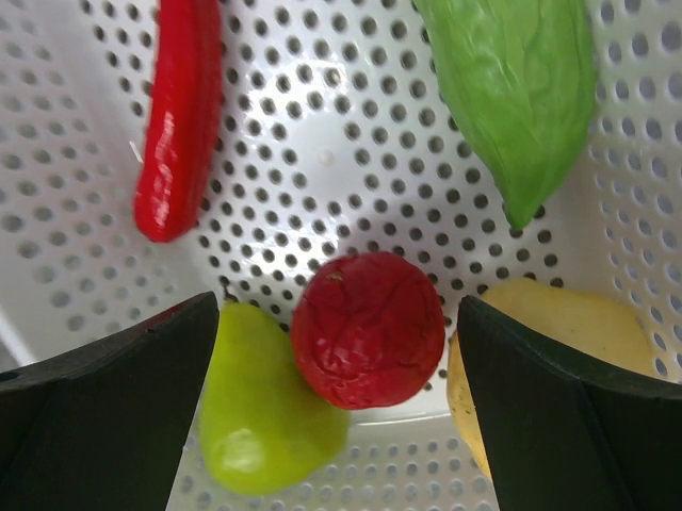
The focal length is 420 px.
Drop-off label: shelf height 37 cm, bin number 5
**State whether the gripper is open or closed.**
It is open.

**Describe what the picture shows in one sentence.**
A gripper with two dark fingers reaches into a white perforated container holding red, green and yellow items that look like fruits and vegetables.

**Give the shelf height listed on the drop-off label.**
37 cm

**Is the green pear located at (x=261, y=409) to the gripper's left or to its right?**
Confirmed: left.

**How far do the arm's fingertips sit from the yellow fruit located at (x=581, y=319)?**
Looks like 8.7 cm.

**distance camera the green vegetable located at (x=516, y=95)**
I'd estimate 12.7 cm.

